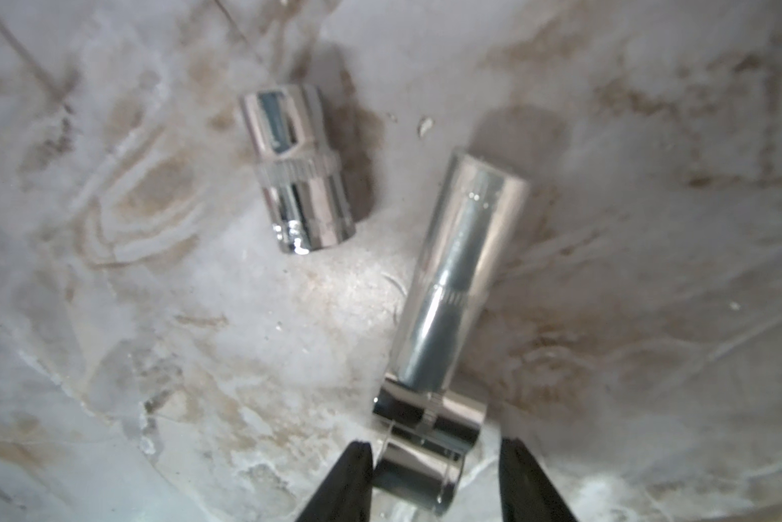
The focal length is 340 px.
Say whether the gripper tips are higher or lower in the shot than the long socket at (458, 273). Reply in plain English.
In the shot, the gripper tips appear lower than the long socket at (458, 273).
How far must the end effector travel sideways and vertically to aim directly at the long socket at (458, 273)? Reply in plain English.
To line the gripper up with the long socket at (458, 273), it should move 0.4 cm to the right and 5.6 cm up.
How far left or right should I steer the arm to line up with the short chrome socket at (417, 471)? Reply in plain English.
Compared with the fingertips, the short chrome socket at (417, 471) sits off to the side by 0.5 cm to the left.
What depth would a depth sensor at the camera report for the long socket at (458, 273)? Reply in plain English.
In this image, the depth of the long socket at (458, 273) is roughly 6.8 cm.
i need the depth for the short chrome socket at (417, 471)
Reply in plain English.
The short chrome socket at (417, 471) lies at roughly 8.3 cm from the camera.
